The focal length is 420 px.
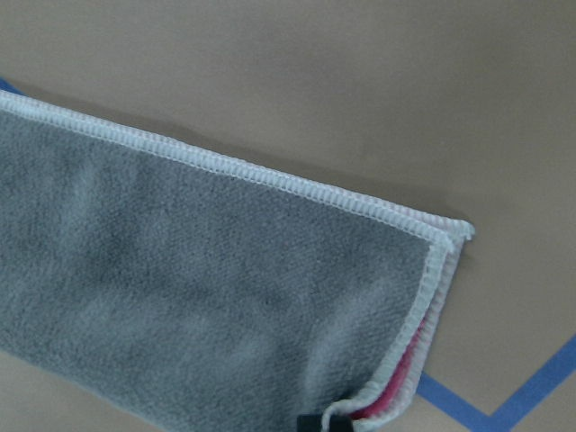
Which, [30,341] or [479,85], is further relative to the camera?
[30,341]

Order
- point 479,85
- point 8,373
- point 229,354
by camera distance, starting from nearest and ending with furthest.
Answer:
point 479,85 → point 229,354 → point 8,373

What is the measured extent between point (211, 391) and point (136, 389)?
32 millimetres

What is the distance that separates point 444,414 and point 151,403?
124 millimetres

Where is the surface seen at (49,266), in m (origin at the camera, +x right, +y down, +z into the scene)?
(-0.106, 0.023, 0.184)

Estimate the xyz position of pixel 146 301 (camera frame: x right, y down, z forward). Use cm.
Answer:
(-6.1, 3.7, 17.8)

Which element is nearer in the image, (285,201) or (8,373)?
(285,201)

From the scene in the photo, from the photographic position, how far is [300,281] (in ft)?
0.55

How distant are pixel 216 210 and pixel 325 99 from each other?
0.206ft

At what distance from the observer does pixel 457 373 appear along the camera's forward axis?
0.17m

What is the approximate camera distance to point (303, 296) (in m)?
0.17

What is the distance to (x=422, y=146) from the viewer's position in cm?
15.6

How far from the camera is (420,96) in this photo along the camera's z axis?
0.15 metres

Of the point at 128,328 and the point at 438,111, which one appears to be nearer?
the point at 438,111

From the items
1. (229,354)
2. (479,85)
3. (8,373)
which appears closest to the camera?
(479,85)

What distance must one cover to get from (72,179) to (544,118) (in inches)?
7.51

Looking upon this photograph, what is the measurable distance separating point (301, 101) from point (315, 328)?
8.9 centimetres

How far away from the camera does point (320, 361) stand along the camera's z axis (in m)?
0.16

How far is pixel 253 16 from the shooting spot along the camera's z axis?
0.16 meters

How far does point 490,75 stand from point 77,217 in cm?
17.4

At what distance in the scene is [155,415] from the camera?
16.8 cm

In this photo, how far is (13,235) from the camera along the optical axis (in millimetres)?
188

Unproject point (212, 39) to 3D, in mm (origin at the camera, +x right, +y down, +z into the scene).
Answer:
(-29, -68, 162)
